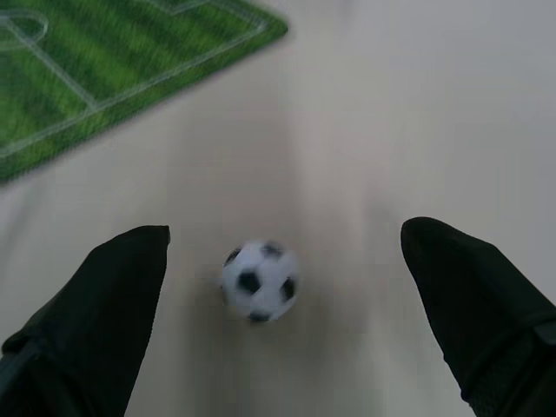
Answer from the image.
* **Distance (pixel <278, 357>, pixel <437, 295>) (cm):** 5.0
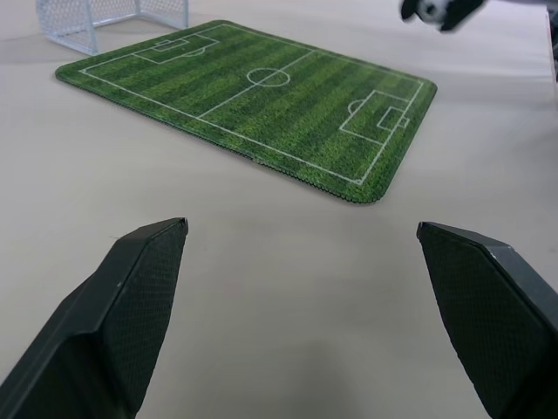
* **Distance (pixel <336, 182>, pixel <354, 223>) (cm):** 2.7
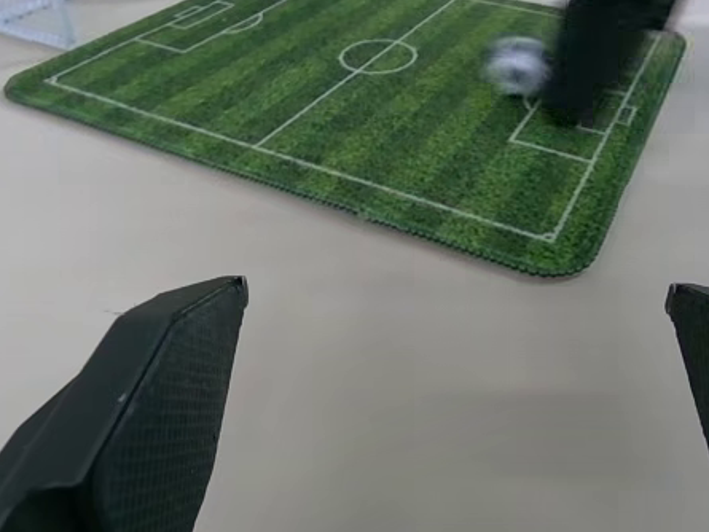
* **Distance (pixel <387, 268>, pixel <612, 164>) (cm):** 8.9
